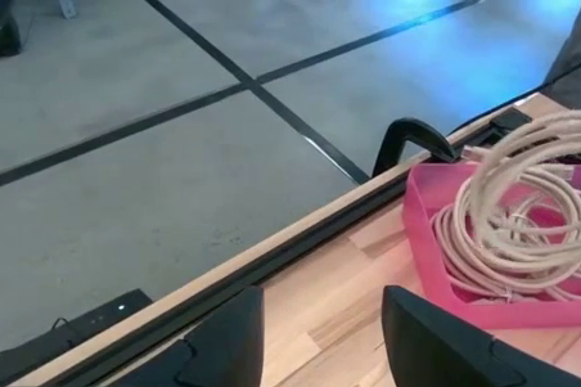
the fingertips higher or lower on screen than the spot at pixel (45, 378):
Higher
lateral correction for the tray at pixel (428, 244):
Right
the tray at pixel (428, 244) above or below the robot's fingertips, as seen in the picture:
Above
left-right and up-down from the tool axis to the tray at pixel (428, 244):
Right: 5 in; down: 4 in
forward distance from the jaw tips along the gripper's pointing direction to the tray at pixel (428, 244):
12 in
